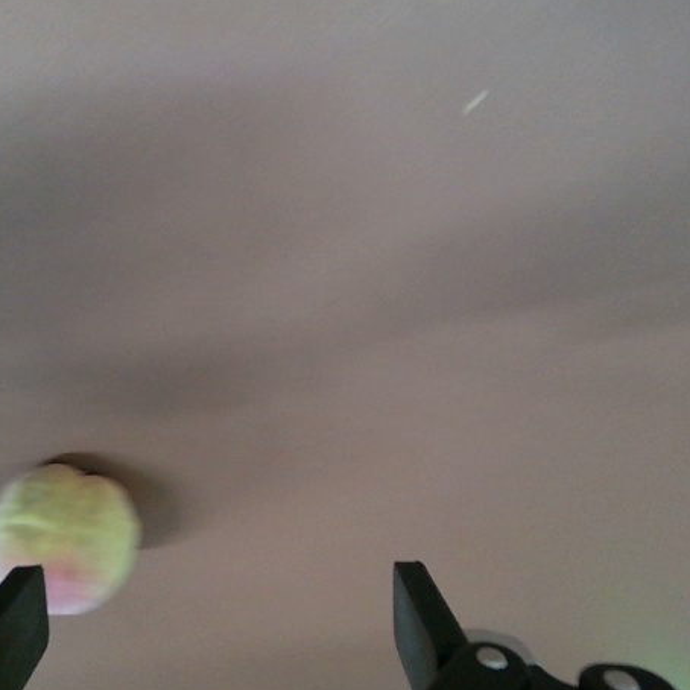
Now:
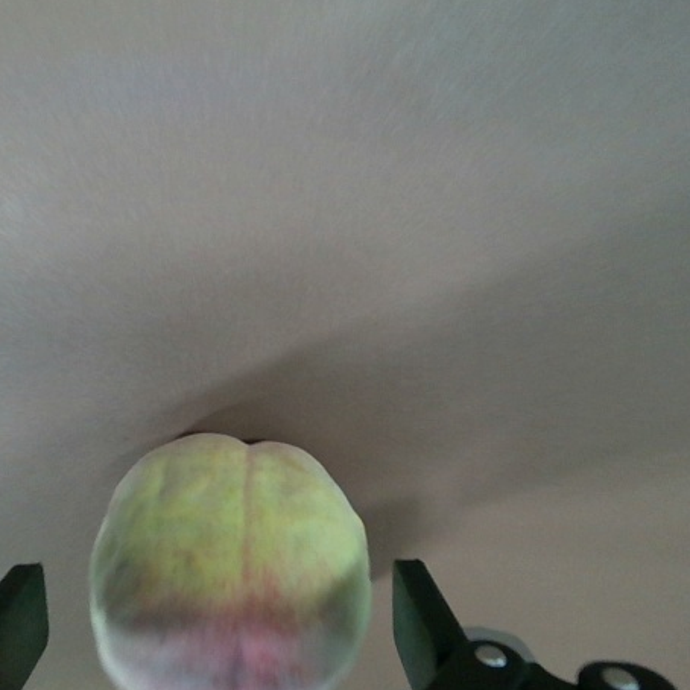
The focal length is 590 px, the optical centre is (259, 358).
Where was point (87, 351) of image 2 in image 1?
[4, 412]
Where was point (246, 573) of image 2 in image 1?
[57, 549]
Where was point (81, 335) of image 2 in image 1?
[1, 403]
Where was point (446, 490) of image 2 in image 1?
[191, 511]
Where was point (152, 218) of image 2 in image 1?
[46, 359]
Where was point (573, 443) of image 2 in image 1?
[259, 501]
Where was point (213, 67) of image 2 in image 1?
[84, 300]
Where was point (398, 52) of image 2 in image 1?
[180, 314]
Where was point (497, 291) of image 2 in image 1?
[223, 427]
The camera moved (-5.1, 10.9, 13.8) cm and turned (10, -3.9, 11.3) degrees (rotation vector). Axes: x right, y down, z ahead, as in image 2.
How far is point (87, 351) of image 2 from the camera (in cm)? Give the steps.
In image 1: (4, 412)
Lens distortion: small
Without the rotation = (4, 412) rotated by (-10, 3.9, -11.3) degrees = (67, 562)
Disparity in y = 562 − 351 = 211 px
Pixels from centre = 562 − 358 = 204 px
Depth = (focal length × move down − pixels from centre × move ahead) / disparity = (590 × 10.9 − 204 × 13.8) / 211 = (6431 − 2815.2) / 211 = 3615.8 / 211 = 17.1 cm
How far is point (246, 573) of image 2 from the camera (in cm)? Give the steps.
In image 1: (57, 549)
Lens distortion: small
Without the rotation = (57, 549) rotated by (-10, 3.9, -11.3) degrees = (140, 701)
Disparity in y = 701 − 573 = 128 px
Pixels from centre = 701 − 358 = 343 px
Depth = (focal length × move down − pixels from centre × move ahead) / disparity = (590 × 10.9 − 343 × 13.8) / 128 = (6431 − 4733.4) / 128 = 1697.6 / 128 = 13.3 cm
